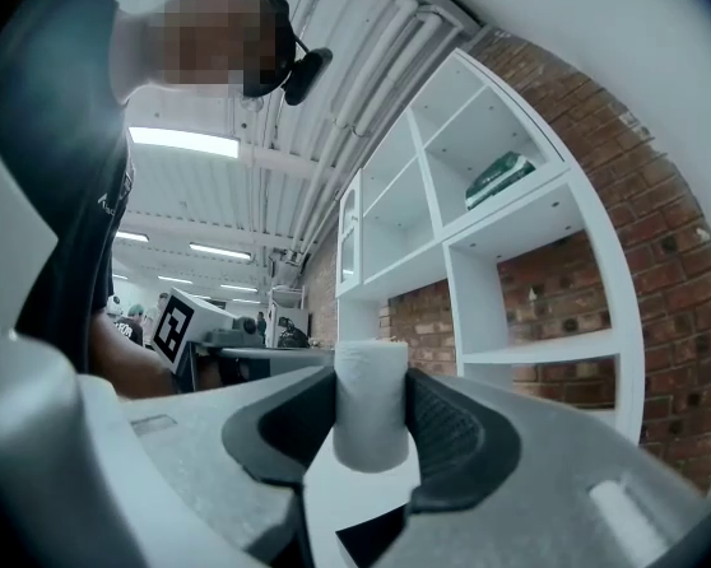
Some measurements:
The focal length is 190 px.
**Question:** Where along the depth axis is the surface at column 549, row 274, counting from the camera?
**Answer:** 38.9 cm

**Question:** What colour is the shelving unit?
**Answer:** White.

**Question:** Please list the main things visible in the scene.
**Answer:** Gripper, pale cylinder, shelving unit, brick wall, person, ceiling lights, pipes, black-and-white marker.

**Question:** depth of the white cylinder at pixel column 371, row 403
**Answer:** 9.0 cm

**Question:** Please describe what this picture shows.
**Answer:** A gripper holds a pale cylindrical object in an indoor space with shelving and a brick wall, while a person in dark clothing stands at the left.

